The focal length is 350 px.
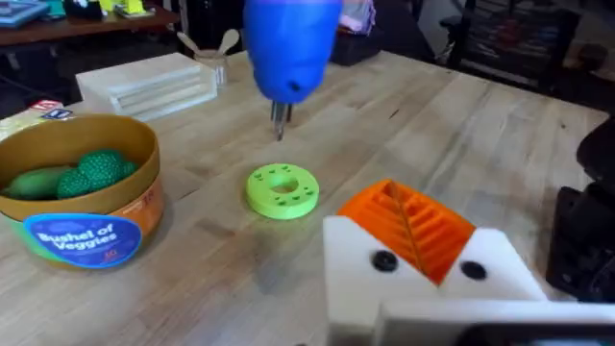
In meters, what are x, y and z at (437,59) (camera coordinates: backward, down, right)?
(-1.807, -0.606, 0.686)

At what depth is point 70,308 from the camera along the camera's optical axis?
0.294 meters

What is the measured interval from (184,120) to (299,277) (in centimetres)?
34.8

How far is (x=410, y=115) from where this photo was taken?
2.118 ft

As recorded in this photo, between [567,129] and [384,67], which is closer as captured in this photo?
[567,129]

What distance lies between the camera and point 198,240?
36.6 cm

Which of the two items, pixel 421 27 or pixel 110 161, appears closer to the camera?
pixel 110 161

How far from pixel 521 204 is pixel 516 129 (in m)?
0.237

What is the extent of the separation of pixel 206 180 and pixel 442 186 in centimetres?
31.6

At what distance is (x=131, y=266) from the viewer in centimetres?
33.3

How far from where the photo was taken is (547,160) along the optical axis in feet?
1.834

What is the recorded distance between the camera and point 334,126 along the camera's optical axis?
23.25 inches

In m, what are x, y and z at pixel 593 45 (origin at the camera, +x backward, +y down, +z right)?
(-1.673, -0.626, 1.379)

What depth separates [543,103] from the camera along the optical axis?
2.457ft

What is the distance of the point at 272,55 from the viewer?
16.0cm

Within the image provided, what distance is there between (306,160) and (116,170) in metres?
0.262

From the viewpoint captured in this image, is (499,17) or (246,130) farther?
(499,17)

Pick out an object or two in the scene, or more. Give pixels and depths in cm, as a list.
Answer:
- bucket (82, 193): 27.5 cm
- screwdriver (289, 48): 15.6 cm
- pale wooden block (149, 85): 54.5 cm
- green disc (281, 188): 43.3 cm
